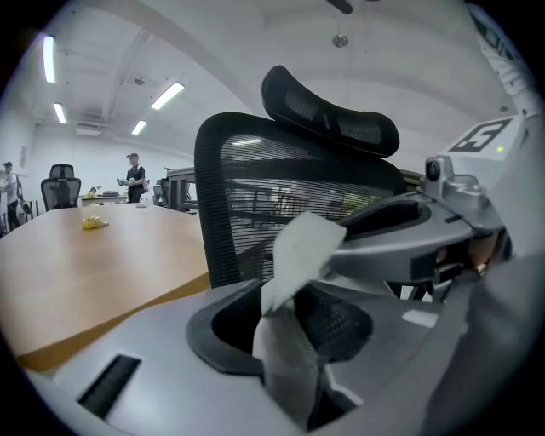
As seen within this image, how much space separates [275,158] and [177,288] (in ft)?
0.762

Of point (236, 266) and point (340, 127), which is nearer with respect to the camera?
point (236, 266)

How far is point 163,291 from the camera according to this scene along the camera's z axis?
10.6 centimetres

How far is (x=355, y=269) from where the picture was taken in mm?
78

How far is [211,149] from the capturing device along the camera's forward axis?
156 mm

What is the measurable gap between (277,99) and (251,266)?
0.898ft

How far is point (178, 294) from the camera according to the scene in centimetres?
11.7

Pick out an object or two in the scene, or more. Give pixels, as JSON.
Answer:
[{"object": "strap", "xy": [297, 247]}]

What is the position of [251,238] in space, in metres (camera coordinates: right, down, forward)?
(-0.032, 0.033, 0.187)

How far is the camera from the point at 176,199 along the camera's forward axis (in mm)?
813

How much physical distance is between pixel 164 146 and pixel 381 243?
6.323 meters

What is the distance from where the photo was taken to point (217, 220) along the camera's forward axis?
157 millimetres

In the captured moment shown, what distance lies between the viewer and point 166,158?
3.865 m

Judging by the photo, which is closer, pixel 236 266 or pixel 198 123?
pixel 236 266

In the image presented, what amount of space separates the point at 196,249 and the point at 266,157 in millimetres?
215

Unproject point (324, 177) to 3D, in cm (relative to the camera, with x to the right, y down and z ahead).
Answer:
(9.8, -7.6, 23.5)

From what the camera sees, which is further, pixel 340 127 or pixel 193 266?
pixel 340 127

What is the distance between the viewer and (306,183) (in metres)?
0.225
